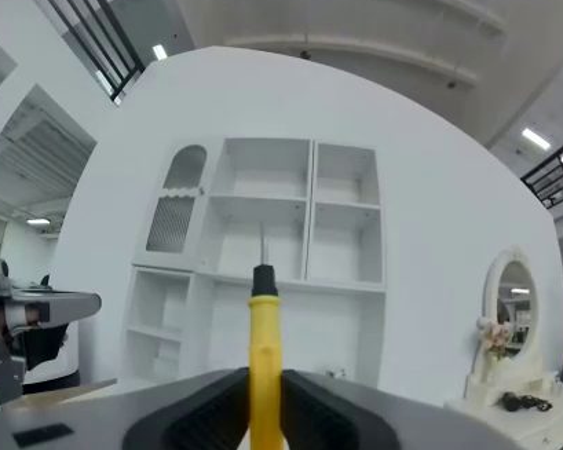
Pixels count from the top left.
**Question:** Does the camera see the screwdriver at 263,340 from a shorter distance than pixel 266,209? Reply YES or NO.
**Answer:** YES

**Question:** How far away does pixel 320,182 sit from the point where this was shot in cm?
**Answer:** It's roughly 112.3 centimetres from the lens.

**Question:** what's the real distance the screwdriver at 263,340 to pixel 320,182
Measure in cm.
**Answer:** Close to 108.7 centimetres.

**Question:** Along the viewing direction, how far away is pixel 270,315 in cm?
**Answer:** Maybe 10.9 centimetres.

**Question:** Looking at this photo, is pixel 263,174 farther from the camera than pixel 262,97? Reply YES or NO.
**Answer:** NO

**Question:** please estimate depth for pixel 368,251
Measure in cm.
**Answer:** The camera is 85.5 centimetres from pixel 368,251.

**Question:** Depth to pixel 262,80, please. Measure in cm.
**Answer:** About 153.0 centimetres from the camera.

